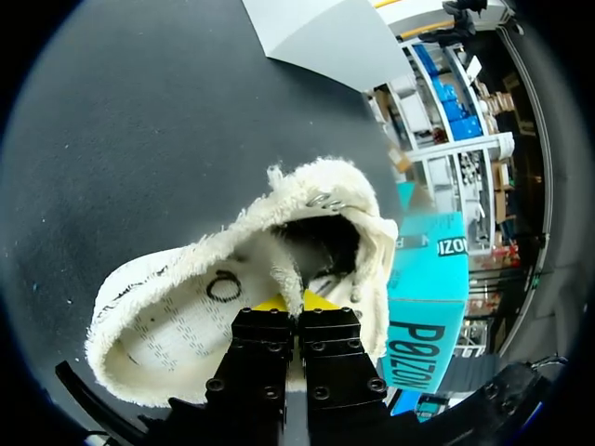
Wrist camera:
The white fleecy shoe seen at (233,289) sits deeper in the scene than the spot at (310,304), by 2.5 cm.
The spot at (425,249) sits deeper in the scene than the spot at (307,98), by 8.2 cm.
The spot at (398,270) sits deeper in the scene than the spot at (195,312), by 18.9 cm.
